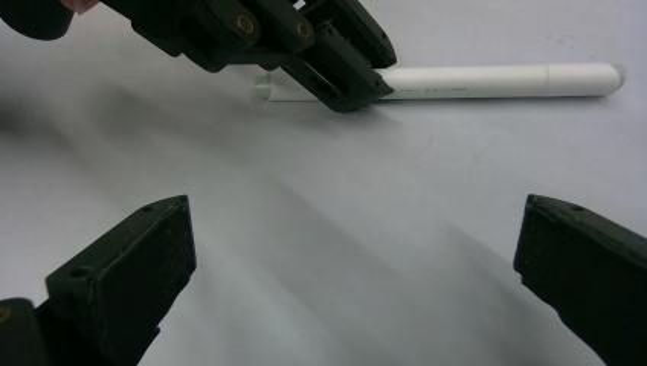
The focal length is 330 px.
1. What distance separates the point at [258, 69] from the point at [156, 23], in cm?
Just about 7.6 cm.
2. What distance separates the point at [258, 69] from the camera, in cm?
16.3 cm from the camera.
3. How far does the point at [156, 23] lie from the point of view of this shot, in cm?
Estimated at 8.9 cm.
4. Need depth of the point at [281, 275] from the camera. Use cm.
It's roughly 11.9 cm from the lens.
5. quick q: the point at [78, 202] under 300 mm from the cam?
Yes.
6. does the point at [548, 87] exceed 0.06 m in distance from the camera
Yes.
